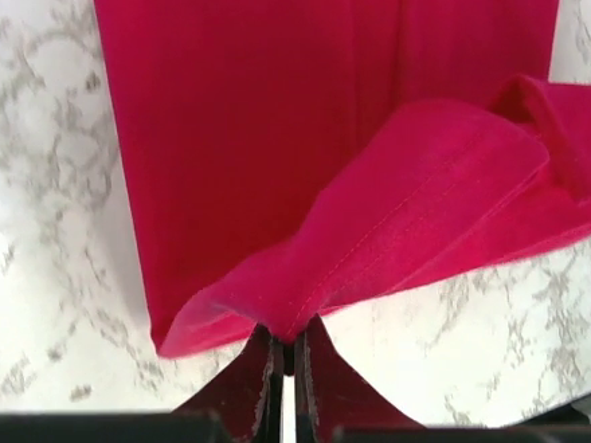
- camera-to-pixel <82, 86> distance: 220 millimetres
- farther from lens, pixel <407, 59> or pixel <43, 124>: pixel <407, 59>
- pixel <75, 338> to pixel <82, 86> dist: 117 millimetres
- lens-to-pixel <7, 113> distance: 213 millimetres
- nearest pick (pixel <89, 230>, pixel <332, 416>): pixel <332, 416>
